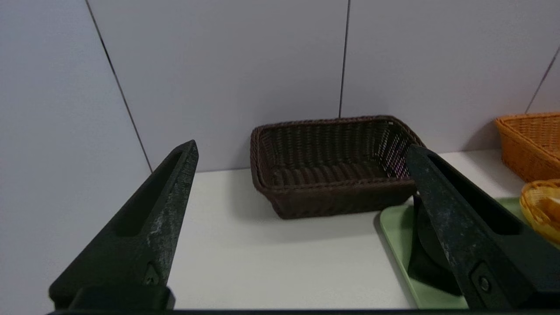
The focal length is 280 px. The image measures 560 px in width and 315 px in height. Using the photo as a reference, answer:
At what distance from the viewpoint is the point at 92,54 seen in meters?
0.445

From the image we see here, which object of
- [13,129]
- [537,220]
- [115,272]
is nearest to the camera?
[115,272]

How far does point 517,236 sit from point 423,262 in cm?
36.7

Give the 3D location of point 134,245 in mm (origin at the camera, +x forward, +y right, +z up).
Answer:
(69, -35, -22)

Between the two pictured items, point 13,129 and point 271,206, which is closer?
point 13,129

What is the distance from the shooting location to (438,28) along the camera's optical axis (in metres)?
0.504

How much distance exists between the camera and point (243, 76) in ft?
1.756

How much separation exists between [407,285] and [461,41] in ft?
1.467

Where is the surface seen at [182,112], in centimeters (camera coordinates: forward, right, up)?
(57.1, -19.2, 8.8)

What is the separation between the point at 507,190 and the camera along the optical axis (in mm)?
531

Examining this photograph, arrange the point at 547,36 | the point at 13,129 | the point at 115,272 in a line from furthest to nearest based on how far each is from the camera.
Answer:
the point at 547,36 → the point at 13,129 → the point at 115,272

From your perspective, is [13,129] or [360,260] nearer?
[13,129]

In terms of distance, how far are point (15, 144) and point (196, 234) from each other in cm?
26.0

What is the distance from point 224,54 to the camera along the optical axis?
0.508 meters

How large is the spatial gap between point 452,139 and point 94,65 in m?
0.732

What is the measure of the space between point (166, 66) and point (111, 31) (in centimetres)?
9.8

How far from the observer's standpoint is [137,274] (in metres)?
0.066

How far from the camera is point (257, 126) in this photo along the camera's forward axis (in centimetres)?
60.0

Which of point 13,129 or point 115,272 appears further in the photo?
point 13,129

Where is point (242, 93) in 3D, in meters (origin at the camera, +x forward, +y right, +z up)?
(0.556, -0.069, 0.122)

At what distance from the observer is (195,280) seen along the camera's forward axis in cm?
39.4

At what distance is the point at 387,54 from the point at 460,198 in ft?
1.672

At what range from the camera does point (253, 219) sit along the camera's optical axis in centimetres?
47.8
